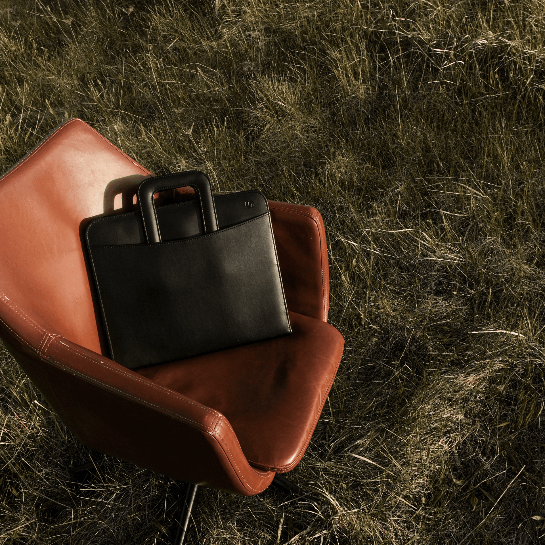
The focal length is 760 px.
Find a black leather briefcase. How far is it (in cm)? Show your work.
Pixel: (186, 273)
Edge pixels: (98, 295), (274, 254)
Span in pixels = √((274 − 98)² + (295 − 254)²) = 181 px
Real span ≈ 36.3 cm
Distance = focal length × real span / span in pixels = 760 × 36.3 / 181 = 152.4 cm
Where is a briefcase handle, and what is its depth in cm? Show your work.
Pixel: (173, 184)
Edge pixels: (139, 206), (211, 193)
Span in pixels = √((211 − 139)² + (206 − 193)²) = 73 px
Real span ≈ 14.5 cm
Distance = focal length × real span / span in pixels = 760 × 14.5 / 73 = 151.0 cm
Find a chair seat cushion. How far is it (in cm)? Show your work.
Pixel: (264, 388)
Edge pixels: (140, 374), (333, 379)
Span in pixels = √((333 − 140)² + (379 − 374)²) = 193 px
Real span ≈ 37.5 cm
Distance = focal length × real span / span in pixels = 760 × 37.5 / 193 = 147.7 cm
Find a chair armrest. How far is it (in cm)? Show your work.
Pixel: (302, 258)
Edge pixels: (290, 204), (314, 317)
Span in pixels = √((314 − 290)² + (317 − 204)²) = 116 px
Real span ≈ 24.2 cm
Distance = focal length × real span / span in pixels = 760 × 24.2 / 116 = 158.6 cm
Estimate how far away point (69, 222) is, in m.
1.47
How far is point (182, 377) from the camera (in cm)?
150.9
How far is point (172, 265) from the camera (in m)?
1.50
